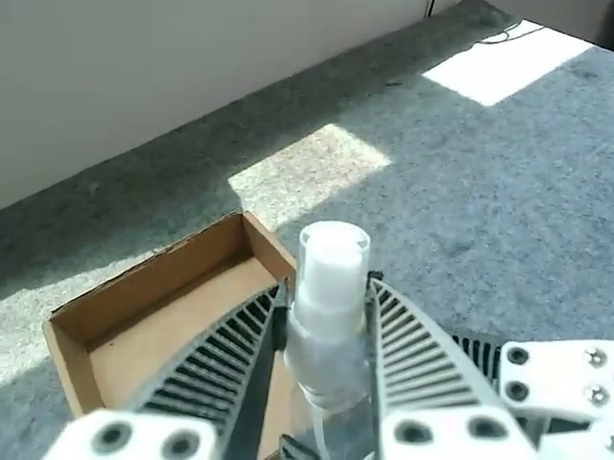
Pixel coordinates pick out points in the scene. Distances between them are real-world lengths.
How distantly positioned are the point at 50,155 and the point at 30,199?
1.83 inches

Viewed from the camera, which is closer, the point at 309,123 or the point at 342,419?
the point at 342,419

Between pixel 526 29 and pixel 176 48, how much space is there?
0.45 meters

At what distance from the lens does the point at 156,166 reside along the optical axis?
17.06 inches

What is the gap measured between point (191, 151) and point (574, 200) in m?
0.36

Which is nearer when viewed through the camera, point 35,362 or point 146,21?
point 35,362

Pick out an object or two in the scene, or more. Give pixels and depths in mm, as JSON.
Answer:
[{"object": "open cardboard box", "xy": [66, 330], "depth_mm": 288}]

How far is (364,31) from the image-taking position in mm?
564

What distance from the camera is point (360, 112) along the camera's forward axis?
472 millimetres

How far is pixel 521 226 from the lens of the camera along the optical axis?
1.161 feet

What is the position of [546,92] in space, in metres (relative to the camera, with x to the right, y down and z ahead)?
(0.262, -0.150, 0.476)

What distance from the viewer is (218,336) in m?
0.11

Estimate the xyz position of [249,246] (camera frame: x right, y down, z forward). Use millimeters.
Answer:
(-46, 14, 345)

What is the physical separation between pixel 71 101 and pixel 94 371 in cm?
24.5

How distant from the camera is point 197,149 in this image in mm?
447

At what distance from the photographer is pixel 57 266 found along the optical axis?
0.35 meters

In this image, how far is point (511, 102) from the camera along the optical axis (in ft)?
1.53
